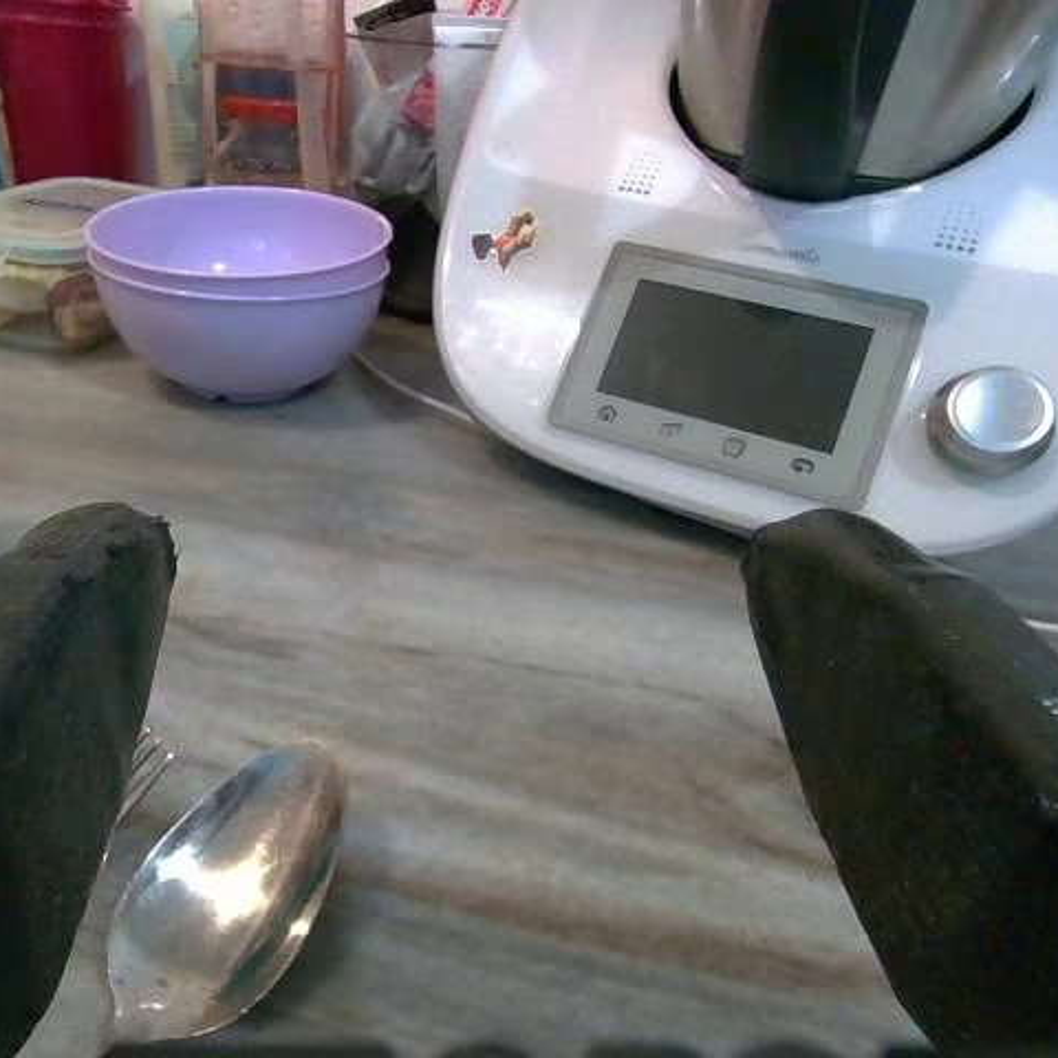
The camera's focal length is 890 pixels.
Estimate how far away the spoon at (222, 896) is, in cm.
18.6
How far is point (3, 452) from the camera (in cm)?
36.7
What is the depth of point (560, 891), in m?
0.21
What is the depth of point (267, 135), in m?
0.49
